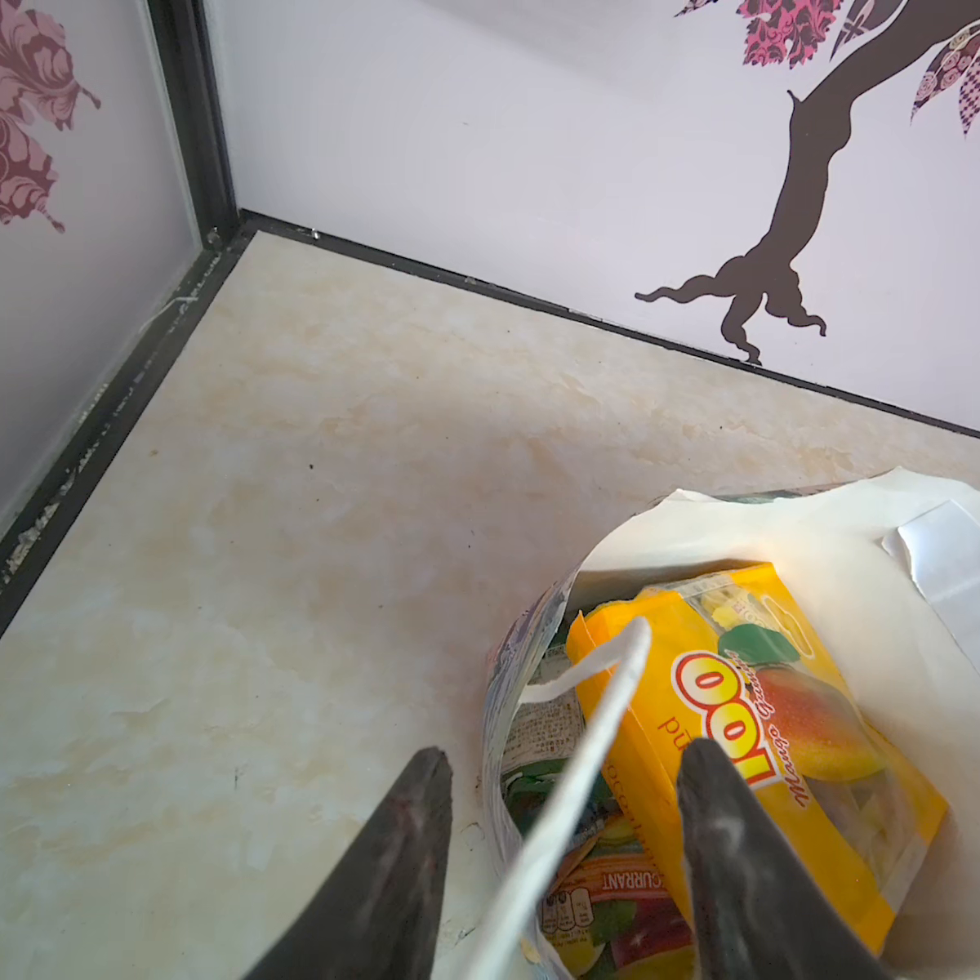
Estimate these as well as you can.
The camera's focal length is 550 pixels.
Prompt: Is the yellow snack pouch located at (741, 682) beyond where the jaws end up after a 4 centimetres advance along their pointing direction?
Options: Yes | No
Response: Yes

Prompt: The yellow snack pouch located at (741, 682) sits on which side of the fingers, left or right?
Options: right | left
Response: right

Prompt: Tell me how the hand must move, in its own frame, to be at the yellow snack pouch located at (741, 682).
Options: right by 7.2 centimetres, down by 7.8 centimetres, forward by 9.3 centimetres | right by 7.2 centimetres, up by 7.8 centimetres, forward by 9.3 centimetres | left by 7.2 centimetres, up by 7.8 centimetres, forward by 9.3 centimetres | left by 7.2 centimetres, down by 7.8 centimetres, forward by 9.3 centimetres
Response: right by 7.2 centimetres, down by 7.8 centimetres, forward by 9.3 centimetres

